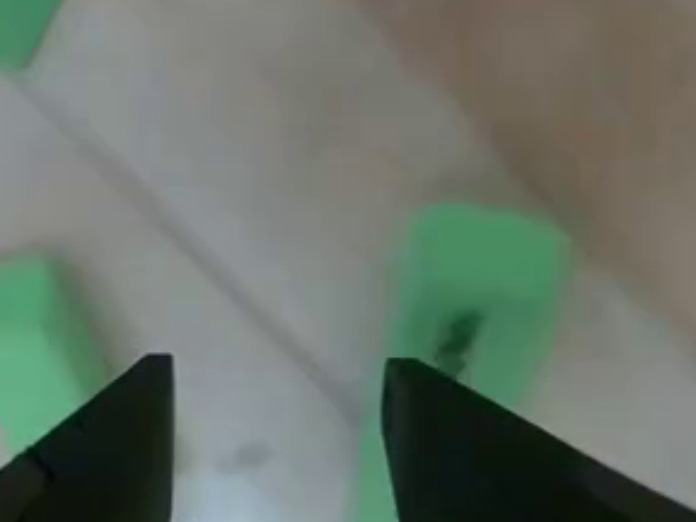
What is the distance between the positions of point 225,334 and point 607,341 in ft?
0.189

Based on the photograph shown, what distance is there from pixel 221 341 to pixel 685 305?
0.068 metres

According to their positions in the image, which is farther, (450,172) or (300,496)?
(300,496)

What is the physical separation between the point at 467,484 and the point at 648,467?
0.191ft

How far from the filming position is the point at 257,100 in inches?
4.37

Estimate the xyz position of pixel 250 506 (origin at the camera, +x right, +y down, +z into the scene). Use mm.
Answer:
(-19, 46, 147)

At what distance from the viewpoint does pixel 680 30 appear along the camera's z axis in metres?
0.099

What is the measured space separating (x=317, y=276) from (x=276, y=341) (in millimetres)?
15

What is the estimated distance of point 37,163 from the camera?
122mm

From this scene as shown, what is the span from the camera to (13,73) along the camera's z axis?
115 millimetres

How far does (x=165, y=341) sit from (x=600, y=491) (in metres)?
0.081

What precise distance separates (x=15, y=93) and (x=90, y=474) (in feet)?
0.240

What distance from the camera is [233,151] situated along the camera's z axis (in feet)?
0.378

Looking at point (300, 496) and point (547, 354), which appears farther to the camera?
point (300, 496)

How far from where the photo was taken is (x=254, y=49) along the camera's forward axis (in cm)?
10.8

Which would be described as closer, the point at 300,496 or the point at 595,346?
the point at 595,346

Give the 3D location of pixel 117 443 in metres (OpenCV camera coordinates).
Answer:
(-0.023, 0.018, 0.075)

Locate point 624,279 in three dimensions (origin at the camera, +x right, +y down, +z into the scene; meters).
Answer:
(0.037, 0.002, 0.114)

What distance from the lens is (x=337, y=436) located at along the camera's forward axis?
0.135m

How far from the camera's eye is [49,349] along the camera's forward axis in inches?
5.02

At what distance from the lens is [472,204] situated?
0.371 feet
